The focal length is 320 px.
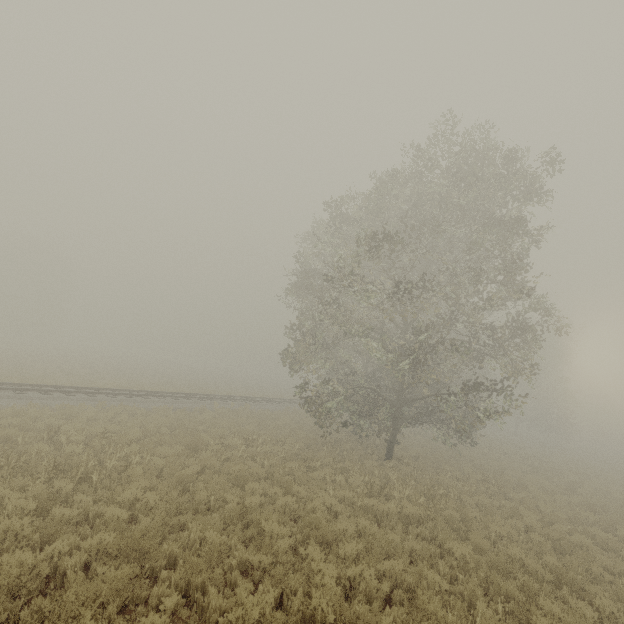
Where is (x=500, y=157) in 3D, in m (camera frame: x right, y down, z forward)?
(8.19, -6.70, 13.94)

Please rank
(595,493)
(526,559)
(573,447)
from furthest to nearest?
(573,447), (595,493), (526,559)

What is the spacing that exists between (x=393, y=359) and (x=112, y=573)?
1299 cm

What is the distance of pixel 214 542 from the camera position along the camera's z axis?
6839 mm

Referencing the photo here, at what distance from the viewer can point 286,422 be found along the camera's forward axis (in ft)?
74.5

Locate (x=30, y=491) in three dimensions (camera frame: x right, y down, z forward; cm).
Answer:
(-677, 432, 767)

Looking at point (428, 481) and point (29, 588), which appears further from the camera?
point (428, 481)

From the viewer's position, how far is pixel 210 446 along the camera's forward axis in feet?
46.3

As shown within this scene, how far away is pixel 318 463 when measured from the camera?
13.9m

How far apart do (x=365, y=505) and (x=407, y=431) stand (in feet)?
65.1

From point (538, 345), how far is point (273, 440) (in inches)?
562

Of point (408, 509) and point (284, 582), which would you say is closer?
point (284, 582)

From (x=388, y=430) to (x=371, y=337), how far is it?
5575mm

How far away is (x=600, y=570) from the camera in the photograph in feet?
28.8

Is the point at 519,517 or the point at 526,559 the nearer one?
the point at 526,559

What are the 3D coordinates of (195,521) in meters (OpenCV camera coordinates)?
(-2.79, 5.02, 7.64)

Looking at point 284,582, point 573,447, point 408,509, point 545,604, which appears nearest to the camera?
point 284,582

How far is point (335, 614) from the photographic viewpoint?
5505 mm

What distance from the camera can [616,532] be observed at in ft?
40.8
